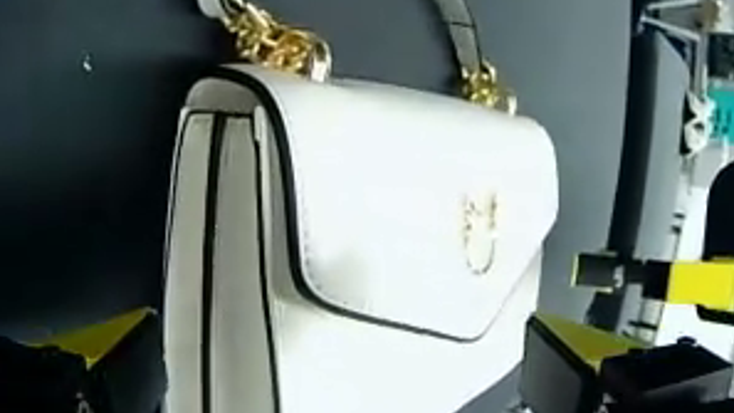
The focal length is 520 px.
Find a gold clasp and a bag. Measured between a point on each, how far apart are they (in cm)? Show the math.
Gold clasp: at (275, 45), depth ≈ 15.8 cm
Bag: at (357, 226), depth ≈ 13.9 cm
Difference across the image ≈ 5.7 cm
Depth difference = 15.8 - 13.9 = 1.9 cm
Total distance = sqrt(difference across the image^2 + depth difference^2) = sqrt(5.7^2 + 1.9^2) = 6.0 cm
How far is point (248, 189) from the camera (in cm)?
12.9
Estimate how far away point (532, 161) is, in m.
0.242
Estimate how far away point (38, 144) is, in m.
0.123
